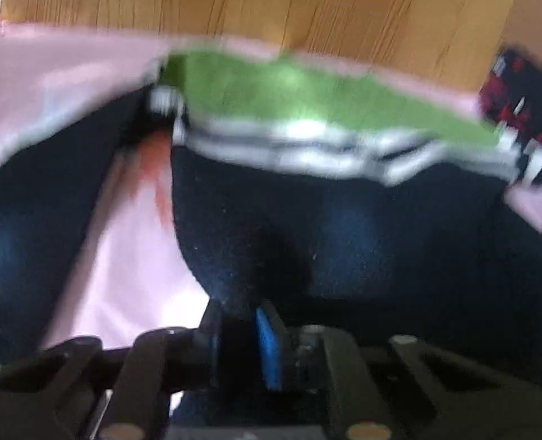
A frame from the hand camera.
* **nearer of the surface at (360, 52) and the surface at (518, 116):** the surface at (518, 116)
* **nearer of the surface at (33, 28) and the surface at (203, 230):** the surface at (203, 230)
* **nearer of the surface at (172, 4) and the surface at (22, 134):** the surface at (22, 134)
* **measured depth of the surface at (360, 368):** 0.079 m
